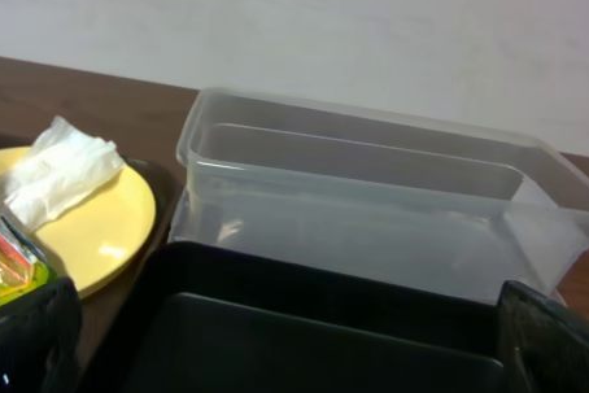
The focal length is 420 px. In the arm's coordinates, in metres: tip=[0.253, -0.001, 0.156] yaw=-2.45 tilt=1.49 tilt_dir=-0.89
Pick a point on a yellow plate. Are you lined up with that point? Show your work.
Yellow plate: at (94, 240)
Going straight down, the gripper lands: below the image
Error right in the image ≈ -0.126 m
Error up in the image ≈ 0.186 m
Image right, in the arm's axes = (cos(yaw), sin(yaw)) = (cos(-2.45), sin(-2.45)) = (-0.770, -0.638)
Image up, in the arm's axes = (-sin(yaw), cos(yaw)) = (0.638, -0.770)
Move = error right × image right + error up × image up = -0.126 × (-0.770, -0.638) + 0.186 × (0.638, -0.770) = (0.216, -0.063) m
Goal = tip + move = (0.253, -0.001) + (0.216, -0.063) = (0.469, -0.064) m
Length of the move = √(0.216² + (-0.063)²) = 0.225 m
Lined up (within 0.02 m)? 0.225 ≥ 0.02, so no
